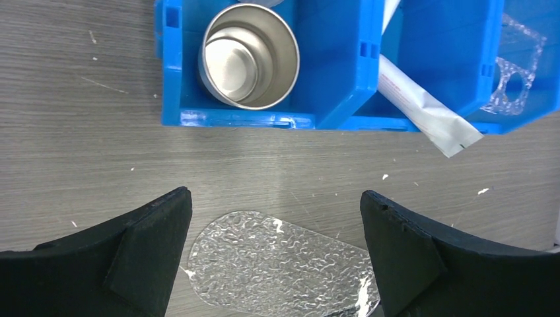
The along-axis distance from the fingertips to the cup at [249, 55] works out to 18.3 cm.
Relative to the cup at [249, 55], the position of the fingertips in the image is lower.
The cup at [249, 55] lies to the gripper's left.
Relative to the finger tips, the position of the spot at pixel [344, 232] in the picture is lower.
